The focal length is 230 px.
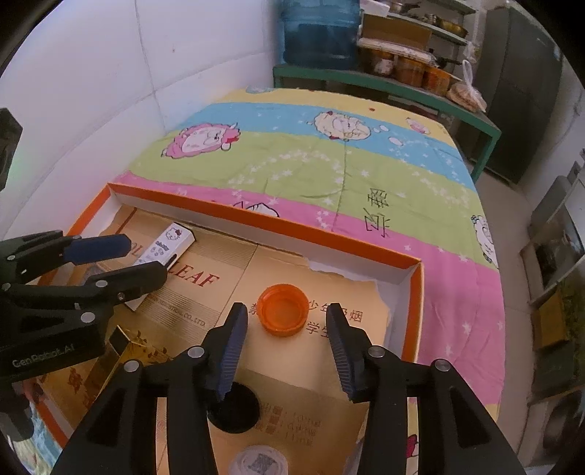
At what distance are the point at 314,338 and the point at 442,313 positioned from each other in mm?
101

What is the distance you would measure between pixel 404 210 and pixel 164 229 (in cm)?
22.3

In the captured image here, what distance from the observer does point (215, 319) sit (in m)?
0.135

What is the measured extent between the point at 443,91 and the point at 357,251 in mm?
801

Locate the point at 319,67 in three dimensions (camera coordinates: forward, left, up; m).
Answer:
(0.550, -0.102, 0.596)

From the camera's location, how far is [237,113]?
1.093 ft

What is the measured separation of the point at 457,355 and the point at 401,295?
0.232 ft

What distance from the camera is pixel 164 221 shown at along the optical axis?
18.5 centimetres

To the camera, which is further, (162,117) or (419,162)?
(162,117)

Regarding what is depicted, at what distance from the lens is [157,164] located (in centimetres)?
25.2

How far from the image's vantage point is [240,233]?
167 millimetres

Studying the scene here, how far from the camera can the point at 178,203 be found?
0.166 m

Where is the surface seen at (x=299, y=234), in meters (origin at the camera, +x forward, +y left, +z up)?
(0.145, -0.008, 0.010)

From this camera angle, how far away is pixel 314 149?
9.85 inches

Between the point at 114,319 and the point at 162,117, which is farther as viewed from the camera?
the point at 162,117

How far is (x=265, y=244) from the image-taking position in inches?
6.54

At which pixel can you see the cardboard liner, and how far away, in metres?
(234, 277), 0.153 metres

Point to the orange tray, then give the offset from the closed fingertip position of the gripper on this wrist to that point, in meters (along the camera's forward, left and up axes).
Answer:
(277, 223), offset (0.016, 0.008, 0.054)
